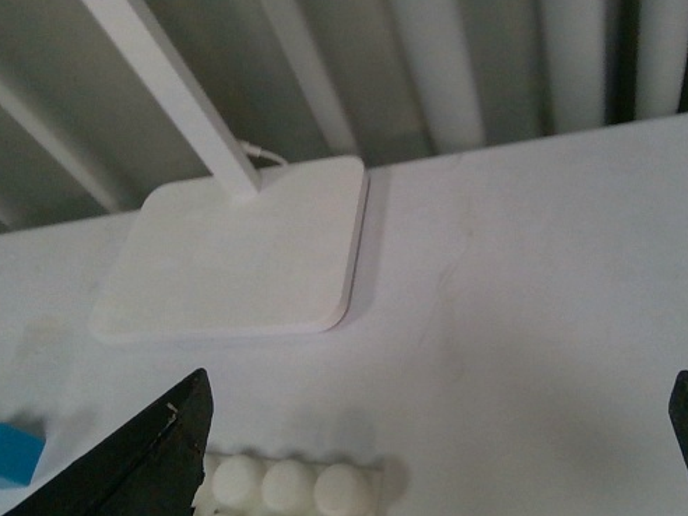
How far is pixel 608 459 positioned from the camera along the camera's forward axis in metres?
0.269

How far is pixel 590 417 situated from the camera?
0.935ft

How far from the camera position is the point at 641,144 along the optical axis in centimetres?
38.9

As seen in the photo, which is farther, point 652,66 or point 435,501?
point 652,66

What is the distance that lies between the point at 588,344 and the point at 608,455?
0.210ft

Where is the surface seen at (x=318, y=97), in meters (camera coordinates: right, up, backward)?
(-0.021, 0.131, -0.458)

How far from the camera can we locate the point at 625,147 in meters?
0.394

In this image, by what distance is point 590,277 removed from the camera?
1.104 ft

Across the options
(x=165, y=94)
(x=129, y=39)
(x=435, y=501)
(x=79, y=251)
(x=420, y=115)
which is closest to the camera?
(x=435, y=501)

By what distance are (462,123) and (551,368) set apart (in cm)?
22.6

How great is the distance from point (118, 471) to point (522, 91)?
0.447 metres

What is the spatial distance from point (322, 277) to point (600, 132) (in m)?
0.238

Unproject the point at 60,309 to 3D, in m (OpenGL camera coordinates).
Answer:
(-0.239, -0.044, -0.487)

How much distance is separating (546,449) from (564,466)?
0.040ft

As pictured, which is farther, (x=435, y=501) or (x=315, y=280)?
(x=315, y=280)

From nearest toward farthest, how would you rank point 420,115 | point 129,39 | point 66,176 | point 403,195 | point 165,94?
point 129,39, point 165,94, point 403,195, point 420,115, point 66,176

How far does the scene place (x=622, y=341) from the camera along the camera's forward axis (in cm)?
30.4

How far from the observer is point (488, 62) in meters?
0.430

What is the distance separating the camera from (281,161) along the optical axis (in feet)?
1.554

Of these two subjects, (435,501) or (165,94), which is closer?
(435,501)

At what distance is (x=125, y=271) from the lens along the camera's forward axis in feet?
1.521

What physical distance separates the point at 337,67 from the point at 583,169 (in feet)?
0.677

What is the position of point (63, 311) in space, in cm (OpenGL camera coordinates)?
(-23.6, -4.5, -48.6)
